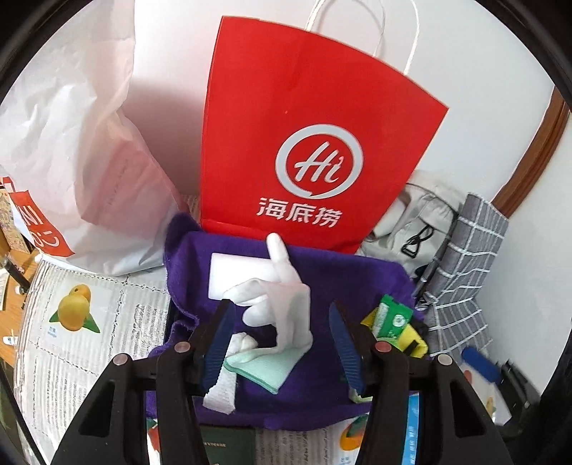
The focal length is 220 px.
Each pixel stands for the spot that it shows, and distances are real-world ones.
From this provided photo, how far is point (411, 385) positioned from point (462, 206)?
0.327 meters

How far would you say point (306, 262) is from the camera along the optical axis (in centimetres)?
29.3

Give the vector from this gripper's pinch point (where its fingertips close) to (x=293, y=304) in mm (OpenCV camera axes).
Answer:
(10, 16, 63)

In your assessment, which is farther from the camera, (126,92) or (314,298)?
(314,298)

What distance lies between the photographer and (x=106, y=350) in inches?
6.53

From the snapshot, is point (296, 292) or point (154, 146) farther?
point (154, 146)

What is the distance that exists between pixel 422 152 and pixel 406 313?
205mm

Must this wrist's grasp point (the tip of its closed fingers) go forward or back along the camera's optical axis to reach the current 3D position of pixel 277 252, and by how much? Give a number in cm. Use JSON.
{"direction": "forward", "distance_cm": 9.7}

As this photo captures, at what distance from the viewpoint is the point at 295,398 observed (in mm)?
199

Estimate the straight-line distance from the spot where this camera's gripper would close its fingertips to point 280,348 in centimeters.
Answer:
8.6

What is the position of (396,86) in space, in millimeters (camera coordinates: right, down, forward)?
(100, -142, 134)

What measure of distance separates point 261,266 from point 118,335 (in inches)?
7.26

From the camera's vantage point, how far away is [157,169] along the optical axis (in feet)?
0.635

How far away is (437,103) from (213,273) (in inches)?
11.51

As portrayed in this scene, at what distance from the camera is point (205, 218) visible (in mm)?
252

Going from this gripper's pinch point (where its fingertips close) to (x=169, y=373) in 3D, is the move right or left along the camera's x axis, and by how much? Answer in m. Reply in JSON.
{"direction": "left", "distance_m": 0.039}

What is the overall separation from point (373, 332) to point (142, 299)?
28.4 centimetres

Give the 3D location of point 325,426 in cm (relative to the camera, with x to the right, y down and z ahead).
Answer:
(4.5, 19.0, 17.5)

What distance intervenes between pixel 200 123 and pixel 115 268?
210mm

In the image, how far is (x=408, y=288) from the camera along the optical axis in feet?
0.984

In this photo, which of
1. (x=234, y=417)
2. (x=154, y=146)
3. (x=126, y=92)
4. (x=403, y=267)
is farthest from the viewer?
(x=403, y=267)

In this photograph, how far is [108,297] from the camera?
0.657 feet

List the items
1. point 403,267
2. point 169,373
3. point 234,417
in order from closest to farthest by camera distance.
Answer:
point 169,373 → point 234,417 → point 403,267

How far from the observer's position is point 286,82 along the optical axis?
0.135m

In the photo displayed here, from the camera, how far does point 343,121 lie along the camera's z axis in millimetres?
163

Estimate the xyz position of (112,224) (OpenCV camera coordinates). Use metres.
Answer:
(-0.147, -0.021, 0.148)

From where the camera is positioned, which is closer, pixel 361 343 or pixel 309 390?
pixel 361 343
